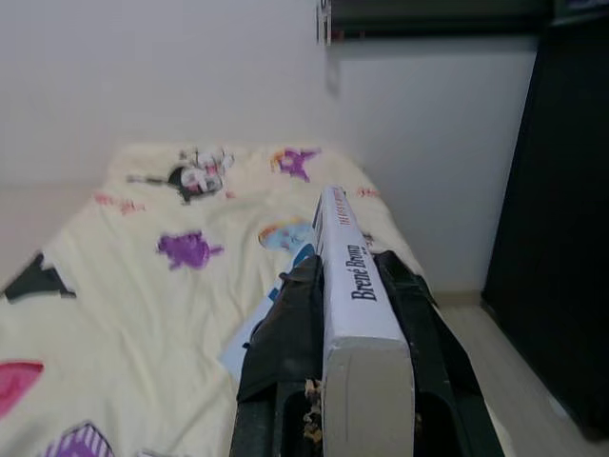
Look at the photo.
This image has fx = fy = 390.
point [52, 57] distance to camera:
84 centimeters
farthest of point [113, 376] and point [176, 50]:
Point [176, 50]
farther-by point [412, 122] vs point [129, 15]:
13 centimeters
deeper object, point [277, 320] vs point [511, 166]:
Point [511, 166]
distance from point [412, 122] to point [52, 57]:
83 centimeters
Distance (point [277, 320], point [129, 15]):
95 centimeters
